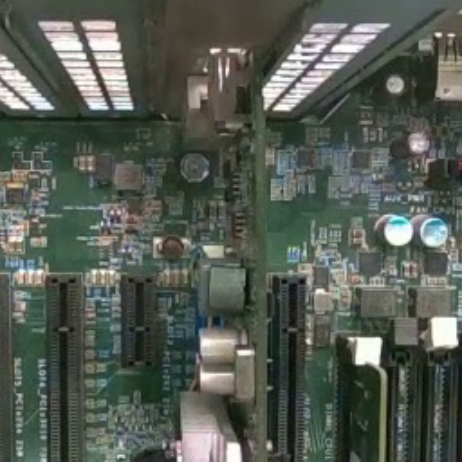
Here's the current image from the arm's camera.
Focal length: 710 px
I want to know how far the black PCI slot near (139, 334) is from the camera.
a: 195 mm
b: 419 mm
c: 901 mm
a
